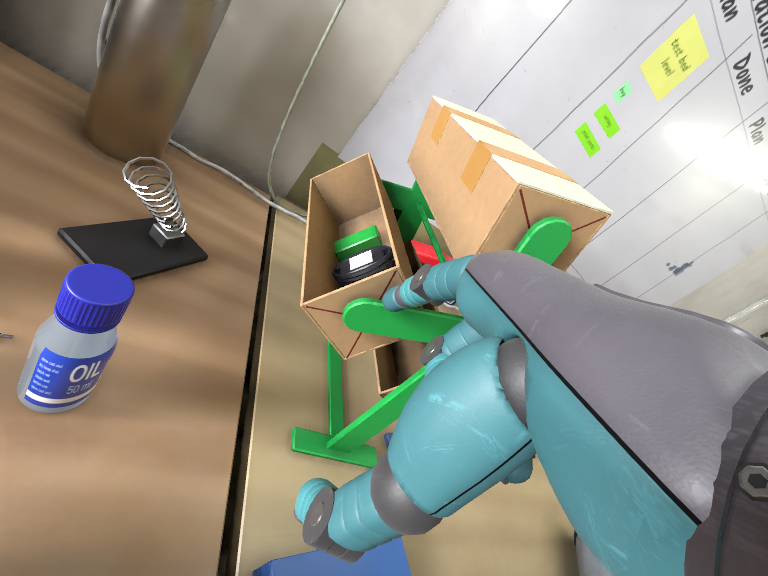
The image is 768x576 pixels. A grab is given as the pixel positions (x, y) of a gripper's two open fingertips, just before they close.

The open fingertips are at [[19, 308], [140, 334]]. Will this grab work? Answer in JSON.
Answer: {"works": true}

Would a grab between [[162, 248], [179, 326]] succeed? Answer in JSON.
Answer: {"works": false, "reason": "misses"}

